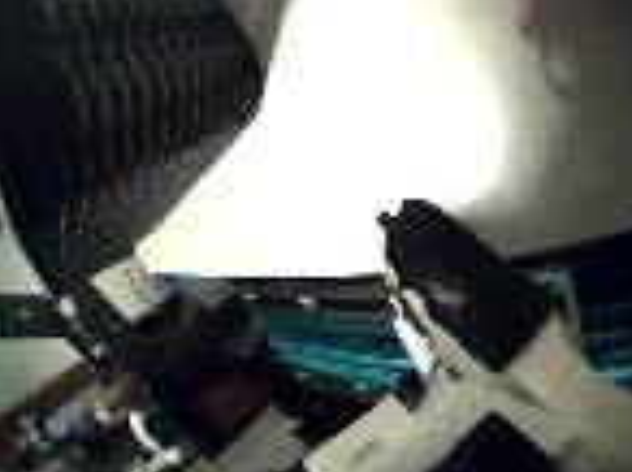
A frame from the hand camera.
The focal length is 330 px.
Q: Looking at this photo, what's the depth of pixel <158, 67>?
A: 0.11 m.
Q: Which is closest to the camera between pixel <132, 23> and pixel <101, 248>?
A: Pixel <132, 23>.
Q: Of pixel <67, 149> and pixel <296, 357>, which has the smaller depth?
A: Pixel <67, 149>.
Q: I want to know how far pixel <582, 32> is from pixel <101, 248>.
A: 0.31 m.
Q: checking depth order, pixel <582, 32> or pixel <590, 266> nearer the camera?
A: Pixel <582, 32>.
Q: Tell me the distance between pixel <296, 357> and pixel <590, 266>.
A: 0.36 m.
